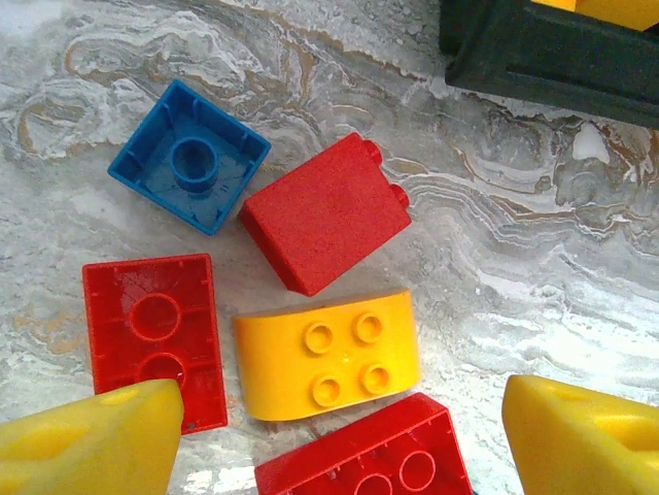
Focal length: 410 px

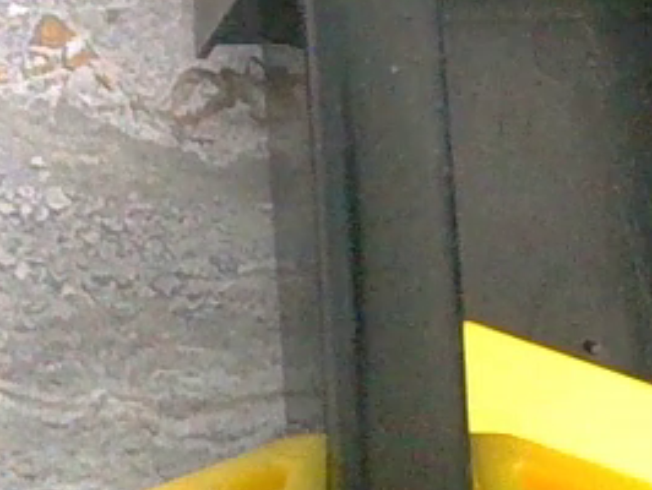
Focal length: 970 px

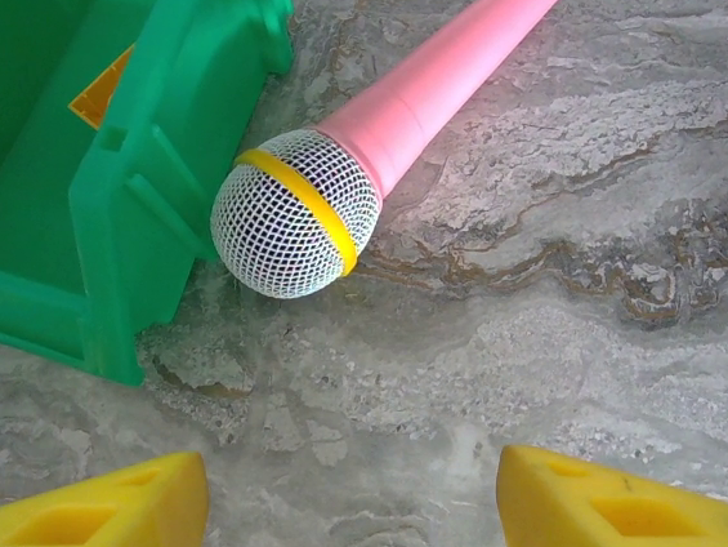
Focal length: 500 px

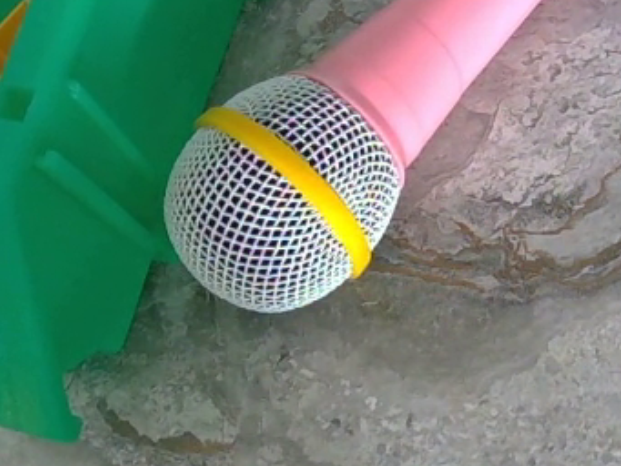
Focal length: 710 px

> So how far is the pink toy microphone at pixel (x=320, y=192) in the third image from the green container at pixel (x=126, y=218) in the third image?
5.4 centimetres.
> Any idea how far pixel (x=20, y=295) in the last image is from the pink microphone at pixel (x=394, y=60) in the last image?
9.6 centimetres.
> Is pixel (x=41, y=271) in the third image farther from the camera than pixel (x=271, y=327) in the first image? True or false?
True.
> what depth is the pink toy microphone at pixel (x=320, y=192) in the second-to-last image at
14.9 centimetres.
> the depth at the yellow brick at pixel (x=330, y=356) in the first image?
12.3 centimetres.
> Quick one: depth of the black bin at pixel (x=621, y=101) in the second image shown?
15.7 centimetres.
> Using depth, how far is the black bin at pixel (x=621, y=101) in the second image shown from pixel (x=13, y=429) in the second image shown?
10.7 centimetres.
